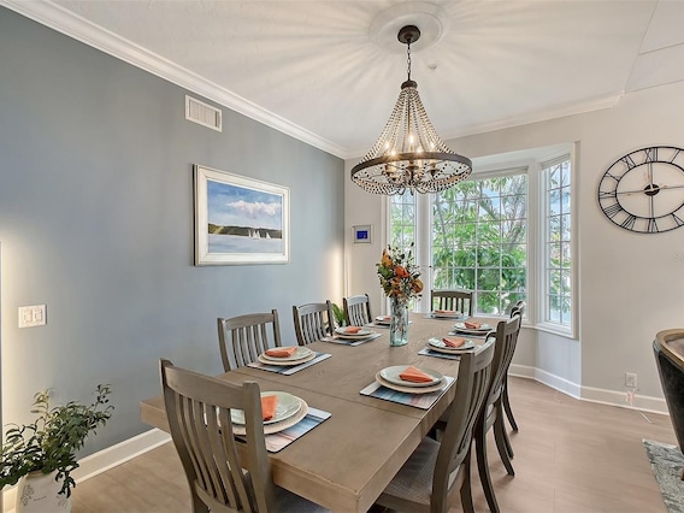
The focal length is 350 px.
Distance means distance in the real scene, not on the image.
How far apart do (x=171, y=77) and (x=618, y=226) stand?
13.0ft

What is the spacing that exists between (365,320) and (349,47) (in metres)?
2.22

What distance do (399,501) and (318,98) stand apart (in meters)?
2.99

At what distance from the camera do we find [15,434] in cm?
180

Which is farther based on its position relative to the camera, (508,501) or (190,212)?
(190,212)

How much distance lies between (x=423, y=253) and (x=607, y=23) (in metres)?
2.86

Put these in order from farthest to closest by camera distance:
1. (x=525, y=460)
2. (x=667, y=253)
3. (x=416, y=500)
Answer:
1. (x=667, y=253)
2. (x=525, y=460)
3. (x=416, y=500)

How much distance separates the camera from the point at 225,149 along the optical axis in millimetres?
3036

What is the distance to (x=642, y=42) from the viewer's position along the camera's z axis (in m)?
2.45

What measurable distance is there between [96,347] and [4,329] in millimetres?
481

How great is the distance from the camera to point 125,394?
229 centimetres

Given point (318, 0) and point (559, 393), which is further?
point (559, 393)

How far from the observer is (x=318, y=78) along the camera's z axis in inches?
109

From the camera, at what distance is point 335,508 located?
2.92 ft

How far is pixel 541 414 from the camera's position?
9.96ft

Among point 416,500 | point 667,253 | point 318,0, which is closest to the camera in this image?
point 416,500

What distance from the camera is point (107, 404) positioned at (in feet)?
7.21

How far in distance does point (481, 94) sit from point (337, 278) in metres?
2.67

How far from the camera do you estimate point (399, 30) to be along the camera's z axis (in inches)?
84.6

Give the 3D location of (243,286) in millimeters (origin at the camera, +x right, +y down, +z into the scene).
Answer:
(-920, 276, 3208)

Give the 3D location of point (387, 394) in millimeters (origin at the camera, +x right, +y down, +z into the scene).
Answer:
(184, 570, 1440)

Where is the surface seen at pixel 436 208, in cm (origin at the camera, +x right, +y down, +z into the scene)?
(124, -63, 463)
